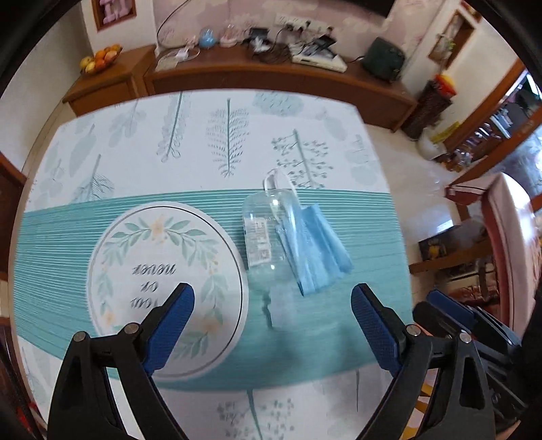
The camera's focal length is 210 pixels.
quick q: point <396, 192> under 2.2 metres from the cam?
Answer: yes
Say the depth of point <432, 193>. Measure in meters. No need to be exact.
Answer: 1.23 metres
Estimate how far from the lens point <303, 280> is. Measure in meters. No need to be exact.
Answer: 0.21 metres
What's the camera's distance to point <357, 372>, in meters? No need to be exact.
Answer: 0.19 metres
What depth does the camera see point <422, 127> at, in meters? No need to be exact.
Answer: 1.24 metres
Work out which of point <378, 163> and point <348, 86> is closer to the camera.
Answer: point <378, 163>
